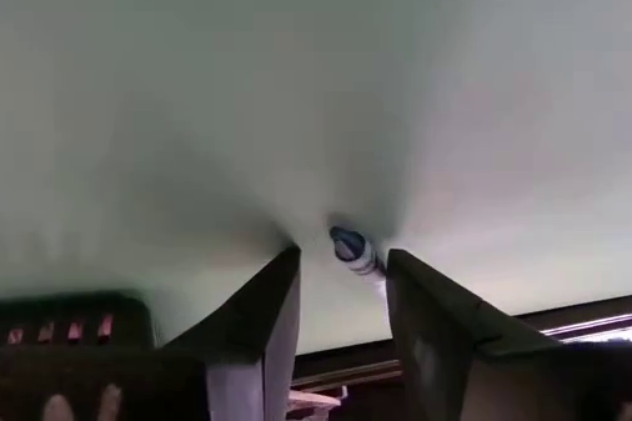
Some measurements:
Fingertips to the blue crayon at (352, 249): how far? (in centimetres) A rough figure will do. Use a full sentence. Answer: The separation between the fingertips and the blue crayon at (352, 249) measures 1 centimeter.
